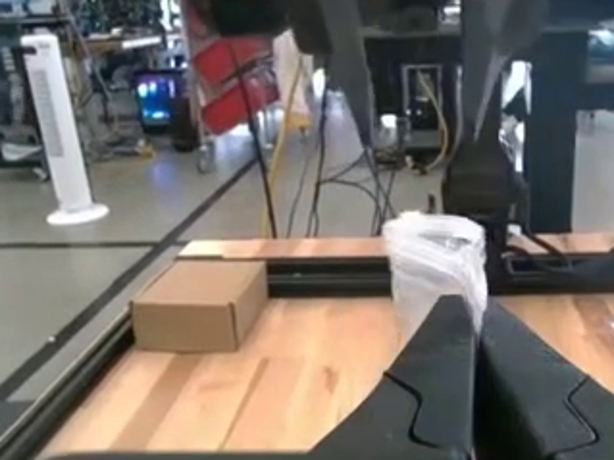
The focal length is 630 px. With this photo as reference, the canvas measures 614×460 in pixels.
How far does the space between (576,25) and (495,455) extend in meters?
0.246

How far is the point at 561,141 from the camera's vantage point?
938mm

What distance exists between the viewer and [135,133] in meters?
4.446

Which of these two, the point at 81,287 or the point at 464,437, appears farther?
the point at 81,287

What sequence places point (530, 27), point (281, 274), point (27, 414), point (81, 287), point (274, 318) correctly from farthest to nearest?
point (81, 287) > point (281, 274) > point (274, 318) > point (27, 414) > point (530, 27)

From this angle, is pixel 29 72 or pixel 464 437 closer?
pixel 464 437

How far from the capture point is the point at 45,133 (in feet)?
10.797

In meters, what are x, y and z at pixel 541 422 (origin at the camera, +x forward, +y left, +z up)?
(0.060, -0.024, -0.020)

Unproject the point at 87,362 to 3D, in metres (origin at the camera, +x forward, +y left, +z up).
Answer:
(0.608, 0.196, -0.121)

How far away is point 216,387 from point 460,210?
11.61 inches

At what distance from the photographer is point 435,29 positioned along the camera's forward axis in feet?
0.895

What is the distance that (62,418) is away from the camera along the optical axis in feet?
1.817

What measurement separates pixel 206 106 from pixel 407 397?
380.9 cm

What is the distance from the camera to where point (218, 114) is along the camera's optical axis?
377.8 centimetres

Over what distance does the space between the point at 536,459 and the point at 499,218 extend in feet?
1.980

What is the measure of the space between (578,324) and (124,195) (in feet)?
11.411

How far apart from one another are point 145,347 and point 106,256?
7.806 feet

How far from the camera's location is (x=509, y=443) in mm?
70

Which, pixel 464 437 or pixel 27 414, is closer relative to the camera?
pixel 464 437

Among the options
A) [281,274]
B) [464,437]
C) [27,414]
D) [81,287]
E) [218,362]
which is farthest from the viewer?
[81,287]

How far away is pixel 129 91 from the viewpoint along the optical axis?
4585 mm

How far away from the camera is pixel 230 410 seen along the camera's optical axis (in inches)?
21.22

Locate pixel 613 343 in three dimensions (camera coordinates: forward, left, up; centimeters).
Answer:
(56.0, -29.3, -11.0)
